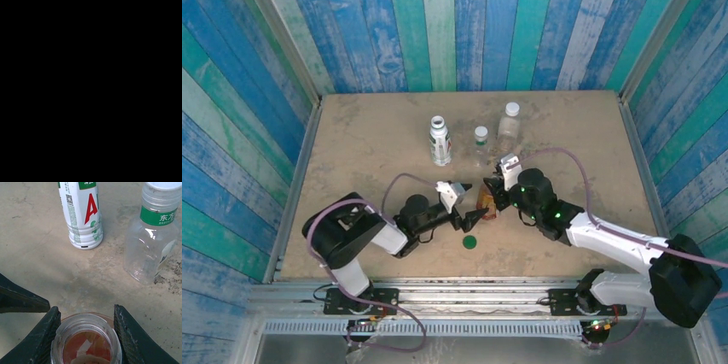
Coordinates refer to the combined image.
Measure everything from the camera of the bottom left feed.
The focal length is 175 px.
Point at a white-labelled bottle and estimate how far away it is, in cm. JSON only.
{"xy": [78, 200], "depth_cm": 25.1}
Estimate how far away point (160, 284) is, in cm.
27.7
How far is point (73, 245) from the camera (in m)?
0.35
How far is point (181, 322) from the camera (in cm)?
23.7
